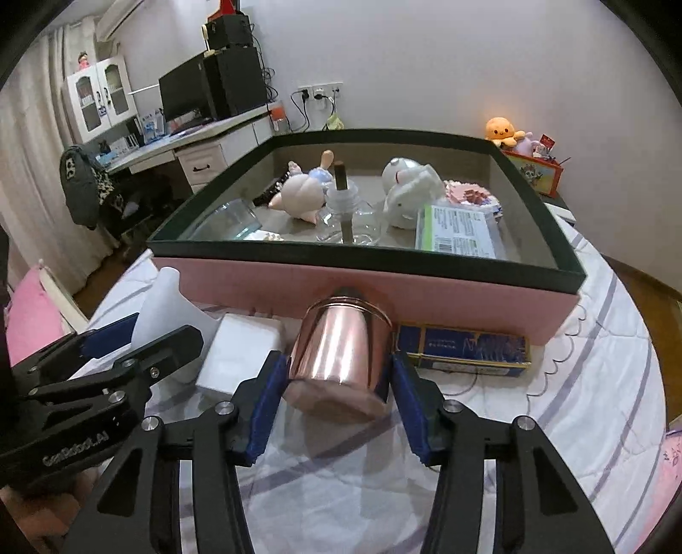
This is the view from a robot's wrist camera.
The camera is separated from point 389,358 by 11.4 cm.
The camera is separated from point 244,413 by 7.4 cm.
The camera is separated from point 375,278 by 12.1 cm.
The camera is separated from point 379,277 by 12.0 cm.
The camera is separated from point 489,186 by 24.8 cm.
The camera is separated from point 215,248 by 13.8 cm.
